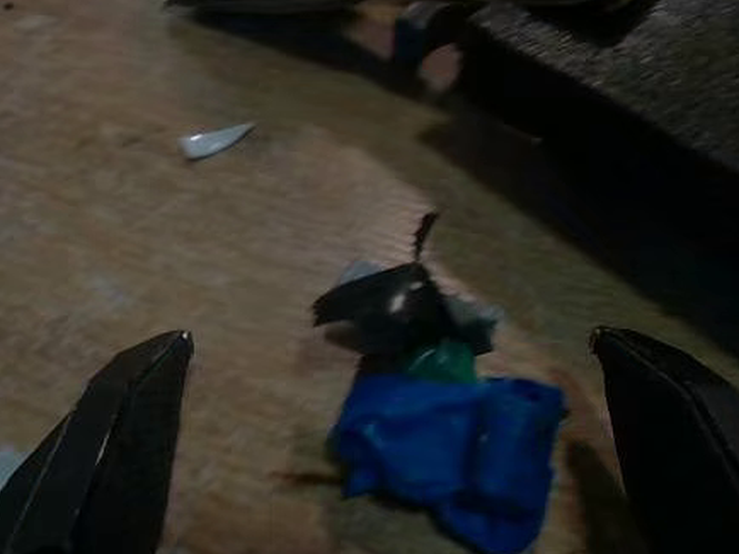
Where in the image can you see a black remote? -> This photo doesn't show any black remote.
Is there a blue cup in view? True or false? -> False.
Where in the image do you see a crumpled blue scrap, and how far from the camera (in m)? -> (458, 452), 0.104 m
